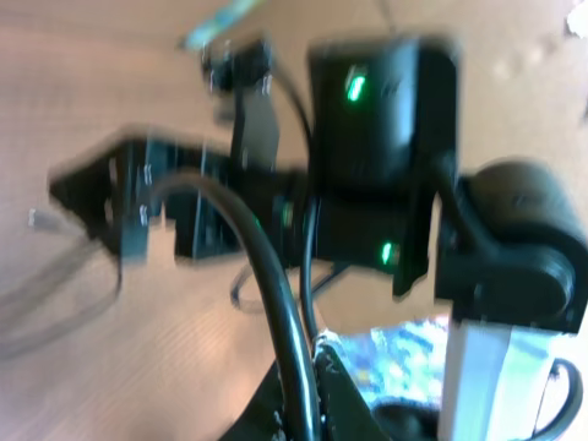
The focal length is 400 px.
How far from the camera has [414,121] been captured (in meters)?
0.172

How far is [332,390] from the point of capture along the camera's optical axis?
0.068 m

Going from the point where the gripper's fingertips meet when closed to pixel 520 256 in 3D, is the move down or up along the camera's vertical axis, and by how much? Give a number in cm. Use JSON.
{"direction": "up", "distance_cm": 1.9}

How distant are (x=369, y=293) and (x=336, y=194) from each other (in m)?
0.803

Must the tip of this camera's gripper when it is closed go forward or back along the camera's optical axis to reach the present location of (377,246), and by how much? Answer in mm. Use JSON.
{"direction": "forward", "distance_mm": 104}

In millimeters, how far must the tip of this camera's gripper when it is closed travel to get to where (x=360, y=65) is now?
118

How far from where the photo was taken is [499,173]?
0.209 metres

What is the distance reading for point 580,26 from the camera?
0.645 m

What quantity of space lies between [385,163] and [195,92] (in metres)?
0.849

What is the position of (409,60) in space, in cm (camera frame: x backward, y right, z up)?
(-15.9, 4.7, 6.5)

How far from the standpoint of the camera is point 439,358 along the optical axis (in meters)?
0.939

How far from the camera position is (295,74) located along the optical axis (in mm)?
902

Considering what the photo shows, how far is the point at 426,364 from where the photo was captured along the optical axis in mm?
961

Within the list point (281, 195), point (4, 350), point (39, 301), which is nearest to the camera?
point (281, 195)

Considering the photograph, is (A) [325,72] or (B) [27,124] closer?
(A) [325,72]

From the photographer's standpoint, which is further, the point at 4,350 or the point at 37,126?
the point at 37,126

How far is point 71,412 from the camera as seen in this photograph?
509 millimetres

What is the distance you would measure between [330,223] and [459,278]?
6.8 centimetres

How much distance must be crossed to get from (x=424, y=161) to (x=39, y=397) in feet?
1.753

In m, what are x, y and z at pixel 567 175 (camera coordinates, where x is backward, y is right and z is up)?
(-0.710, 0.508, 0.083)

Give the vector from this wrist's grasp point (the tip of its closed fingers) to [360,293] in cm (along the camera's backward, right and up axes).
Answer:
(-88.4, 16.2, -14.7)

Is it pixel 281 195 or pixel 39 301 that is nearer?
pixel 281 195

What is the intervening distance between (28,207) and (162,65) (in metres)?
0.457

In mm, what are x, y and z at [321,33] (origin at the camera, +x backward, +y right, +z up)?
(-850, 60, 401)

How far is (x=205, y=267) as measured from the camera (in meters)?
0.774

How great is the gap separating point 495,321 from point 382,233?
0.066 m

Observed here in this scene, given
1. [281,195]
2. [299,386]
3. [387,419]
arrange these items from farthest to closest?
1. [387,419]
2. [281,195]
3. [299,386]
